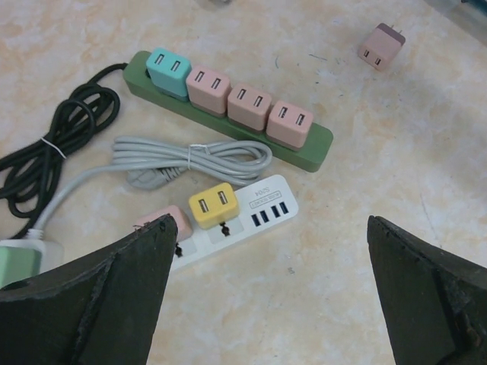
(1) If a tool sweeps the white power strip leftward in the camera image, does the white power strip get closer to the teal plug at pixel (x=167, y=70)? Return JSON.
Solution: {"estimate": "yes"}
(2) Does dragging the loose pink plug at pixel (x=381, y=46) rightward take it away from the middle of the image? Return JSON.
Solution: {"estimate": "yes"}
(3) Looking at a transparency of this image from its reverse side, is the teal plug at pixel (x=167, y=70) to the right or left? Return JSON.
Solution: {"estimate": "right"}
(4) If this photo were cut into a left photo and a right photo, which one, left or right, would the loose pink plug at pixel (x=381, y=46) mostly fit into? Return JSON.
Solution: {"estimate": "right"}
(5) Scanning this photo from bottom to top, which do you reach first, the white power strip or the loose pink plug at pixel (x=381, y=46)? Return JSON.
Solution: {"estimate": "the white power strip"}
